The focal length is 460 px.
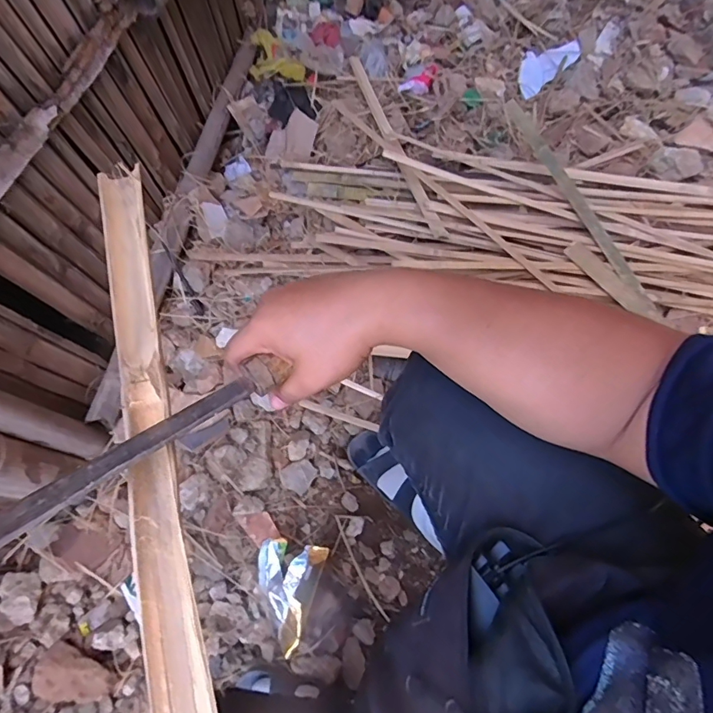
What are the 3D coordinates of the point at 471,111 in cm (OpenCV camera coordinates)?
(24.5, -52.4, 98.7)

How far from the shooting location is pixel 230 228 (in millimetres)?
926

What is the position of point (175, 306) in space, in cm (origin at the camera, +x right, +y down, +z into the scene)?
(-32.7, -9.0, 83.6)

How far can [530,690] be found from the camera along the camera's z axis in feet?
0.867

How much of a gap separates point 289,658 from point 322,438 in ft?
1.053

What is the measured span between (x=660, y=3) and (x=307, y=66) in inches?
33.56

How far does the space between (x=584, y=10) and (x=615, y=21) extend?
9.5 cm

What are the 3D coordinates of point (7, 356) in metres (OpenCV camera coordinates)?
(-0.469, 0.000, 0.622)

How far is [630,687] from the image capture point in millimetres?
264

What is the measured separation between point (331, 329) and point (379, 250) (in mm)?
578

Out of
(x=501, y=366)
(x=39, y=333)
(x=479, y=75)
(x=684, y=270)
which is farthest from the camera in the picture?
(x=479, y=75)

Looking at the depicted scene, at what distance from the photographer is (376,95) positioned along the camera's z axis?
103.7 cm

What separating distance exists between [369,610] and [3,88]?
854 millimetres

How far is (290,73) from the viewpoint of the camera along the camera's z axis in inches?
41.78

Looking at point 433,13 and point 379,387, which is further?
point 433,13

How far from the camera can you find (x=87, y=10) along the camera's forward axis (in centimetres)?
67.3

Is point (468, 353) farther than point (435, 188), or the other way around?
point (435, 188)

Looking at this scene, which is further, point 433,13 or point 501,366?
point 433,13

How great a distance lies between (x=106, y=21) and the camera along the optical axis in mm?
688

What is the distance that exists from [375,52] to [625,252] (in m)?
0.708

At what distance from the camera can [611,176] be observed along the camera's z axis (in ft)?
2.966

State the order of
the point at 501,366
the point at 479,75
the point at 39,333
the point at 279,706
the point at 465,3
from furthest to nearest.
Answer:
1. the point at 465,3
2. the point at 479,75
3. the point at 39,333
4. the point at 279,706
5. the point at 501,366

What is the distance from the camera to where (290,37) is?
3.613 feet
